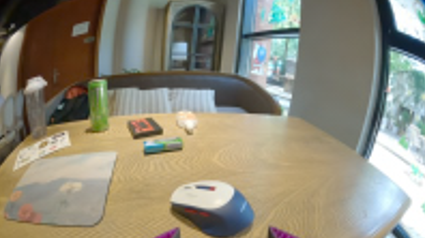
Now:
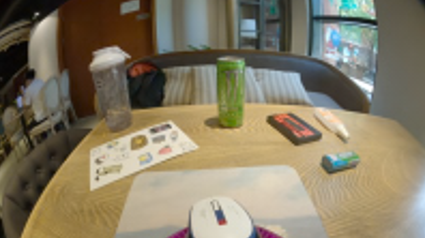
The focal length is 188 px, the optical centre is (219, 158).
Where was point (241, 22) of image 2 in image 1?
[173, 45]
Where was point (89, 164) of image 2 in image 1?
[16, 158]
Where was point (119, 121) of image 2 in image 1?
[38, 133]
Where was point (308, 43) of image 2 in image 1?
[235, 62]
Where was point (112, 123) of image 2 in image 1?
[35, 135]
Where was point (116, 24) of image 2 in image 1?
[67, 46]
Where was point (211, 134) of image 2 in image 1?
[83, 136]
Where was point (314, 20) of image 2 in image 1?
[243, 38]
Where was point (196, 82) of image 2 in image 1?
[115, 103]
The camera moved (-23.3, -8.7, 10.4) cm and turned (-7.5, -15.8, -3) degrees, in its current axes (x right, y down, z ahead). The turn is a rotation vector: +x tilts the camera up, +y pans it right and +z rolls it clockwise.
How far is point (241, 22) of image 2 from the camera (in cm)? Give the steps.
In image 1: (173, 45)
Lens distortion: too large to triangulate
Estimated depth ~ 189.9 cm
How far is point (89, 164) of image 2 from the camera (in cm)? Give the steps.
In image 1: (16, 158)
Lens distortion: too large to triangulate
Estimated depth ~ 32.4 cm
